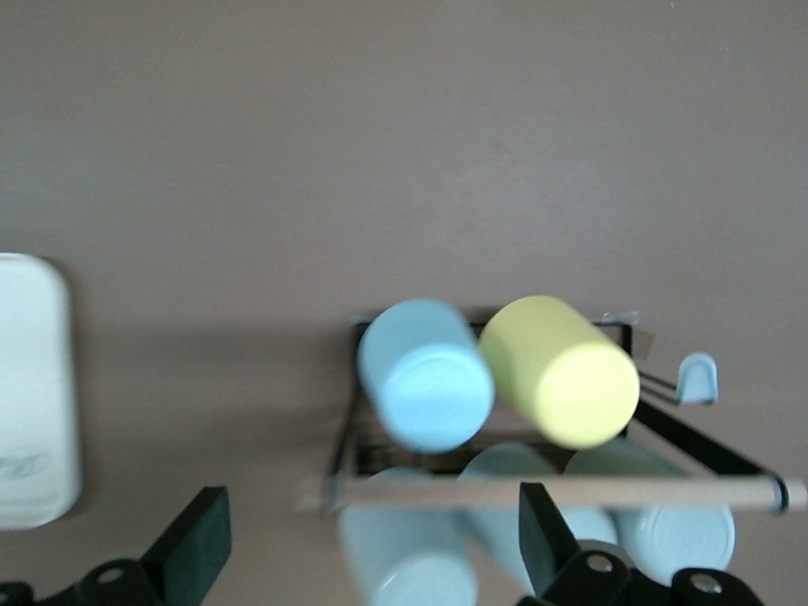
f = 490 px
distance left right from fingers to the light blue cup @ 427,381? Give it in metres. 0.020 m right
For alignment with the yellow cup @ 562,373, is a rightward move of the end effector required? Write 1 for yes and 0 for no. 1
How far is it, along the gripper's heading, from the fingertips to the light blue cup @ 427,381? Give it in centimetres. about 7.7 cm
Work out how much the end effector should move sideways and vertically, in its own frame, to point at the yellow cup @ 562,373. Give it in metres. 0.086 m right, 0.024 m up
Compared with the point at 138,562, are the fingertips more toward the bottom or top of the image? top
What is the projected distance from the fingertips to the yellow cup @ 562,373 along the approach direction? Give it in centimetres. about 7.7 cm
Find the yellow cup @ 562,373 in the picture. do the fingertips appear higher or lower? lower
